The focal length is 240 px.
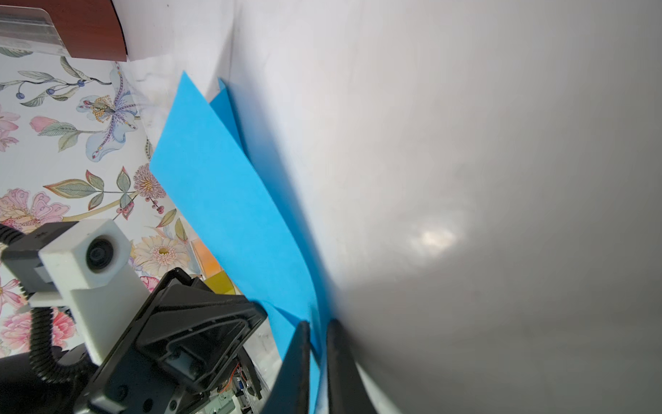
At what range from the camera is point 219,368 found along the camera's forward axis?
178 mm

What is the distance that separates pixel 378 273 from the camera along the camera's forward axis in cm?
6.6

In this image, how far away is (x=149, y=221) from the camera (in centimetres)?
62.3

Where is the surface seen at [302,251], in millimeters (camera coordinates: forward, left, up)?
(94, 11, -16)

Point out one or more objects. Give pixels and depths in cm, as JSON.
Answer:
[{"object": "paper", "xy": [219, 200], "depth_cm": 11.0}]

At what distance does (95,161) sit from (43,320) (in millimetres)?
578

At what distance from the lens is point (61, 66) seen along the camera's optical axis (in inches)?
19.47

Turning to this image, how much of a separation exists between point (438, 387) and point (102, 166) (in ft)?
2.555

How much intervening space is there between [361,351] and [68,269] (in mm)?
160

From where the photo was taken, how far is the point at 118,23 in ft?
0.937

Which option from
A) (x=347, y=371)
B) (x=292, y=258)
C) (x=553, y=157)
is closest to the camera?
(x=553, y=157)

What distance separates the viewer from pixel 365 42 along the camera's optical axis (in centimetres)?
4.3

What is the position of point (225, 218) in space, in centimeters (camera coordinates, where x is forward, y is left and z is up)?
(11.6, 5.2, -0.5)

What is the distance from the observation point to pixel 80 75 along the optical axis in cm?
51.6

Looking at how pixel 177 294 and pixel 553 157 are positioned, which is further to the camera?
pixel 177 294

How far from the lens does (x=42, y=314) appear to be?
0.150m

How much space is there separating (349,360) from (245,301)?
114 mm

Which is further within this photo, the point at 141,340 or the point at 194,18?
the point at 141,340
